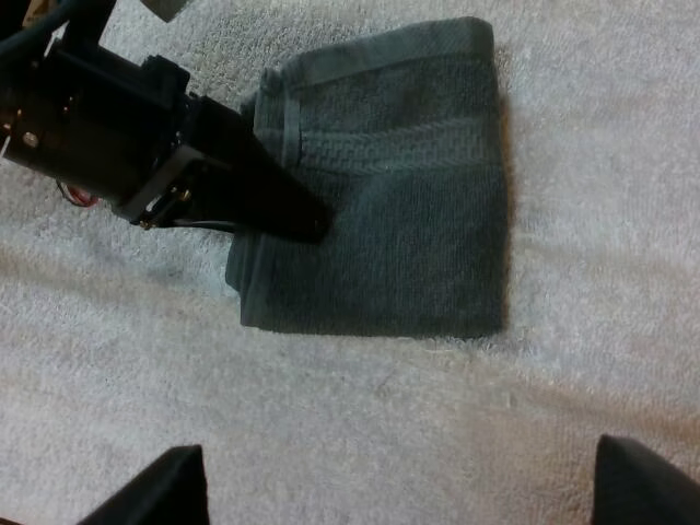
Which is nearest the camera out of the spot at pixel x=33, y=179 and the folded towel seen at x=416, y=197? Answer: folded towel seen at x=416, y=197
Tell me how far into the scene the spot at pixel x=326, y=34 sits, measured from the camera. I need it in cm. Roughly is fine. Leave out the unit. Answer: 42
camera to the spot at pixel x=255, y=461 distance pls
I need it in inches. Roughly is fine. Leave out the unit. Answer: 14
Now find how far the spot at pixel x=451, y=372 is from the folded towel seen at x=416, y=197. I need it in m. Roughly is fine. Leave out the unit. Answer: 0.10
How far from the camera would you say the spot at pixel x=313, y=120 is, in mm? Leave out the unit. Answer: 385
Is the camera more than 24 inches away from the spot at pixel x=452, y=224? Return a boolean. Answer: false
